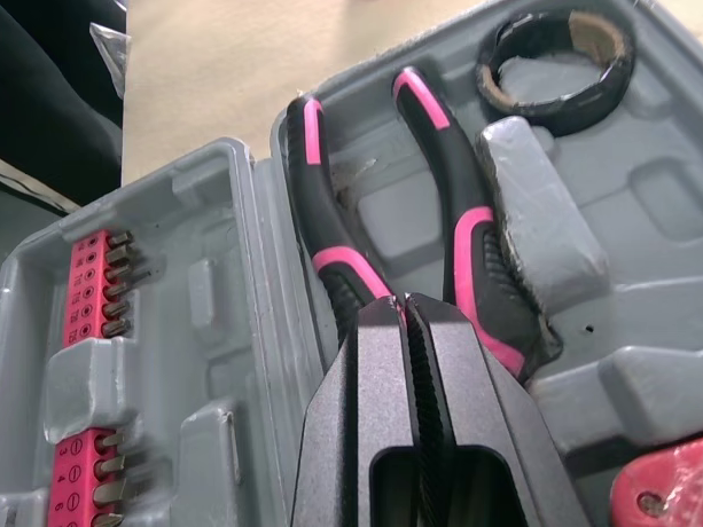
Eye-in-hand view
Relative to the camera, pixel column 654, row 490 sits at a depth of 8.3 cm.
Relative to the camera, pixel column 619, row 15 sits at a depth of 13.1 cm.
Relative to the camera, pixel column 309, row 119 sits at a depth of 14.6 cm.
